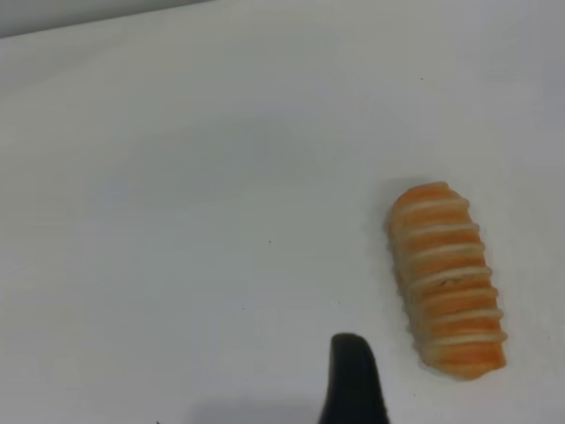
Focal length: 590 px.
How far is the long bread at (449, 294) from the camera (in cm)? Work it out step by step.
Physical span ≈ 14.7 cm
Edges: (417, 186), (474, 379)
Apparent span = √((474 − 417)² + (379 − 186)²) = 201 px
Distance from the camera = focal length × physical span / apparent span = 590 × 14.7 / 201 = 43.1 cm
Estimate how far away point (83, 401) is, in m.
0.450
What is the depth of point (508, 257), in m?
0.474
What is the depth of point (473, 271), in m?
0.429
